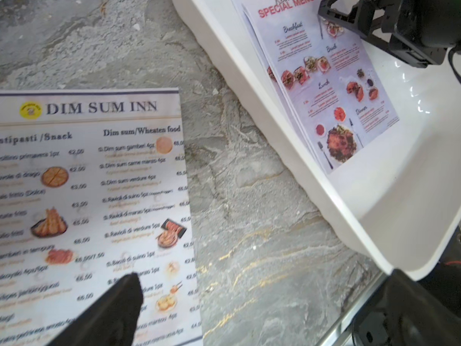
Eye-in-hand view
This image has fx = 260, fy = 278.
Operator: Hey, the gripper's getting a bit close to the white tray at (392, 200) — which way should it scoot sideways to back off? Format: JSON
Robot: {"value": "left"}
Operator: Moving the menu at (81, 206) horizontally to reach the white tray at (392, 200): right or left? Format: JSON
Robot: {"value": "right"}
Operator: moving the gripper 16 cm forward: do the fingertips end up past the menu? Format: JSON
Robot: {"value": true}
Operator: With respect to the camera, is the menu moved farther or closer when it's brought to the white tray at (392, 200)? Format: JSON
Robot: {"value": "farther"}
